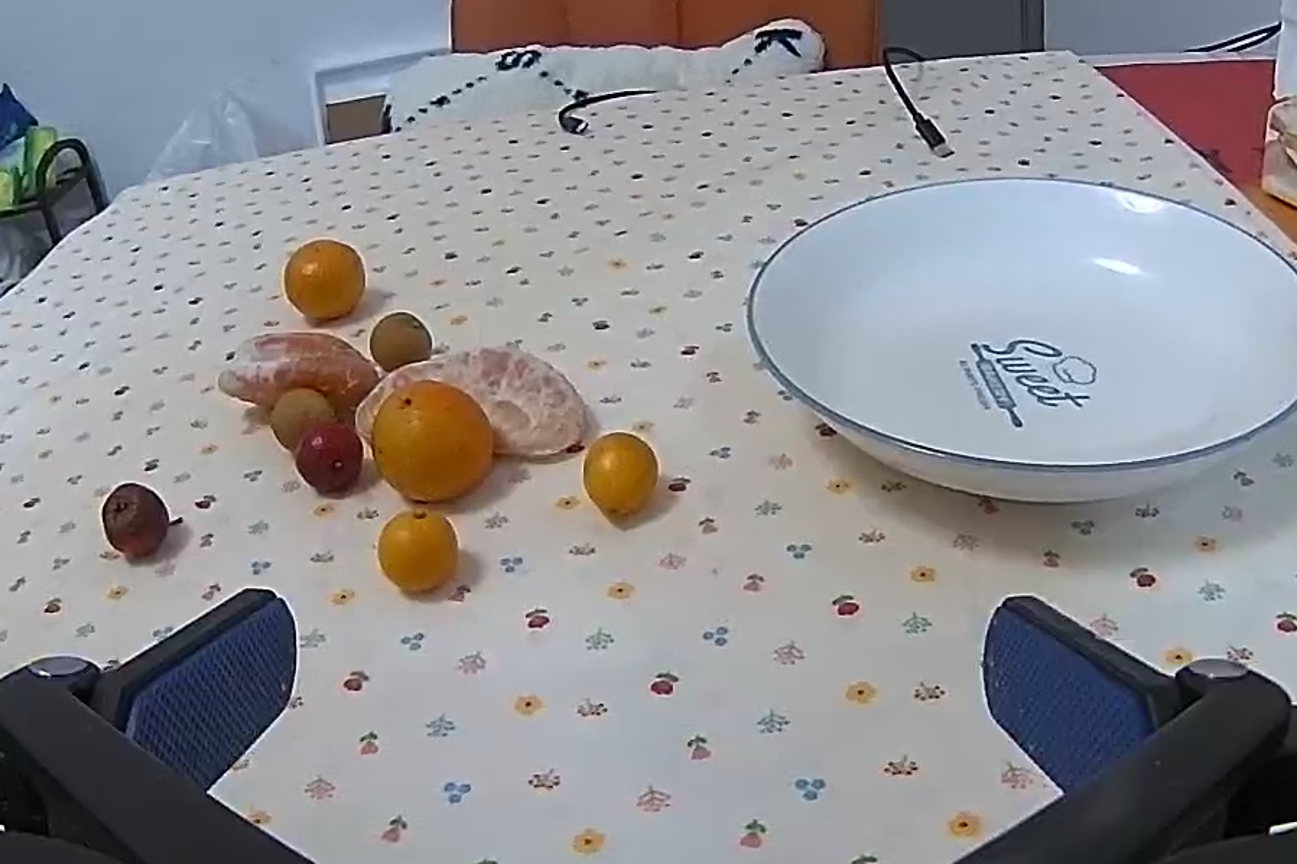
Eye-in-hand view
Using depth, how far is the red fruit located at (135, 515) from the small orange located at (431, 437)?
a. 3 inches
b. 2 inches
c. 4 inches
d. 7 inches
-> c.
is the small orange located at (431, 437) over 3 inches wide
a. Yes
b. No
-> b.
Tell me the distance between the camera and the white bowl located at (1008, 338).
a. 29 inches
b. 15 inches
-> b.
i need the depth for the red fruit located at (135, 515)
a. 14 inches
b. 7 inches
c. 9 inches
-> a.
